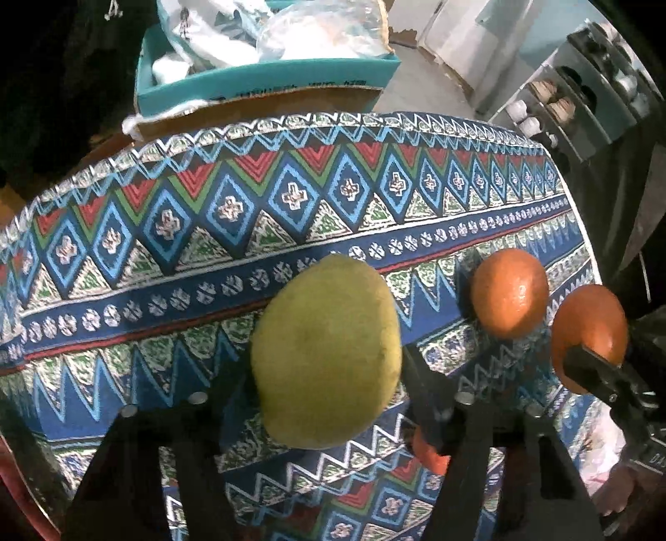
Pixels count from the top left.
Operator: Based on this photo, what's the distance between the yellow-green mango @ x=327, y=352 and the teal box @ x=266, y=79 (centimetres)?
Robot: The yellow-green mango @ x=327, y=352 and the teal box @ x=266, y=79 are 29.7 centimetres apart.
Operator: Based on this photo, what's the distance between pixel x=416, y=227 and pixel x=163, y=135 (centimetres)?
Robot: Pixel x=416, y=227 and pixel x=163, y=135 are 29.6 centimetres apart.
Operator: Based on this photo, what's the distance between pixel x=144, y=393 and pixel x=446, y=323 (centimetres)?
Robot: Pixel x=144, y=393 and pixel x=446, y=323 are 18.9 centimetres apart.
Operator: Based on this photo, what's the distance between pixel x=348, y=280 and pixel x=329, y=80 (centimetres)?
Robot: Pixel x=348, y=280 and pixel x=329, y=80 are 30.9 centimetres apart.
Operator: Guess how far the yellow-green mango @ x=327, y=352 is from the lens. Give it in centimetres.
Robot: The distance between the lens and the yellow-green mango @ x=327, y=352 is 7.9 centimetres.
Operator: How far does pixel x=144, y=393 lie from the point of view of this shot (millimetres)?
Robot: From where the picture was taken, pixel x=144, y=393 is about 93 millimetres away.
